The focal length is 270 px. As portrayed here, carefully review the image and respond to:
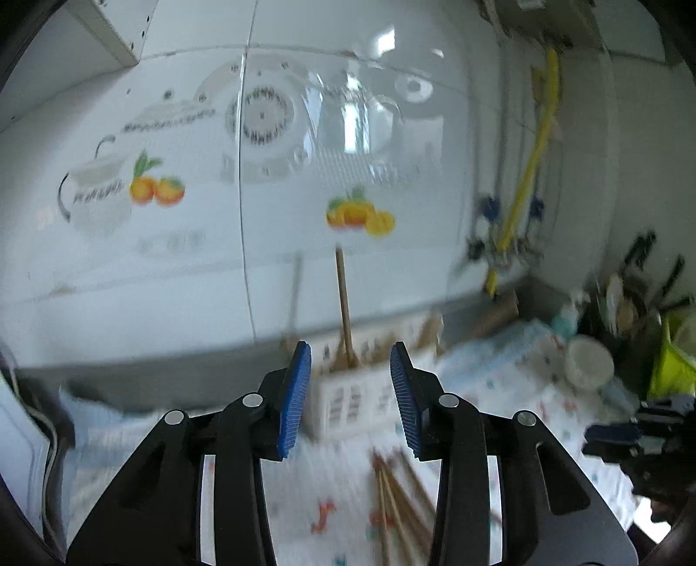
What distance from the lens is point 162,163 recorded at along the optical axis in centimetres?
20.4

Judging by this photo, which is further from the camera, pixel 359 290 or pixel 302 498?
pixel 359 290

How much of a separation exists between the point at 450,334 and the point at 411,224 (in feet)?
0.749

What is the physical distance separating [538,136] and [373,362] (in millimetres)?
458

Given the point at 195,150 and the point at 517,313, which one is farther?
the point at 517,313

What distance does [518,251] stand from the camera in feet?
1.546

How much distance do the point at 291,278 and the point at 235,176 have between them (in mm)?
138

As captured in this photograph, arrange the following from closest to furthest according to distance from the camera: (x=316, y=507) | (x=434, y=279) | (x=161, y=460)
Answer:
(x=161, y=460)
(x=316, y=507)
(x=434, y=279)

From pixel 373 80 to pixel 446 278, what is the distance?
334mm

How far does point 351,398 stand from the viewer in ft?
0.886

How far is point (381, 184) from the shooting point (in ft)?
1.062

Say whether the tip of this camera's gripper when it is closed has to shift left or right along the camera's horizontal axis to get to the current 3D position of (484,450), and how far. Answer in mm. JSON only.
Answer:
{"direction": "right", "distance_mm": 35}

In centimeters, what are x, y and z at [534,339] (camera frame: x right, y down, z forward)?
(39.0, 12.3, 46.3)

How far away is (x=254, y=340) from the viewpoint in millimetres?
332

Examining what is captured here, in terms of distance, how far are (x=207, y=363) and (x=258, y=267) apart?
140 mm

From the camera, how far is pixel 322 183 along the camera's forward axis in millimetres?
291

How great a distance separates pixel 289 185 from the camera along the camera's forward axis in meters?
0.276

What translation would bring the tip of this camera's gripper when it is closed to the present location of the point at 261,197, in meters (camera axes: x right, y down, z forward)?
(-0.096, -0.125, 0.137)

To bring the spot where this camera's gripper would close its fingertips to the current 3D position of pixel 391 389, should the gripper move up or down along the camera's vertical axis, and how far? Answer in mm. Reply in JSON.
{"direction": "down", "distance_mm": 91}

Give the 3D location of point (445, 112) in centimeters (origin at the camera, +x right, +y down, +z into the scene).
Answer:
(13.8, -24.5, 31.7)

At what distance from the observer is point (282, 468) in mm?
268

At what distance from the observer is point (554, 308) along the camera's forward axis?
518 millimetres

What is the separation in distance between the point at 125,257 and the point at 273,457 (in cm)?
28.5

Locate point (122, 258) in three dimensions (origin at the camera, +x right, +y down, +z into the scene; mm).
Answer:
(-253, -26, 216)

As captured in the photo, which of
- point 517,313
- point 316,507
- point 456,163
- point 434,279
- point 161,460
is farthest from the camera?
point 517,313

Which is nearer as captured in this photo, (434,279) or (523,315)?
(434,279)

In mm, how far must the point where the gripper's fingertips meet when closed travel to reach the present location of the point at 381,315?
284
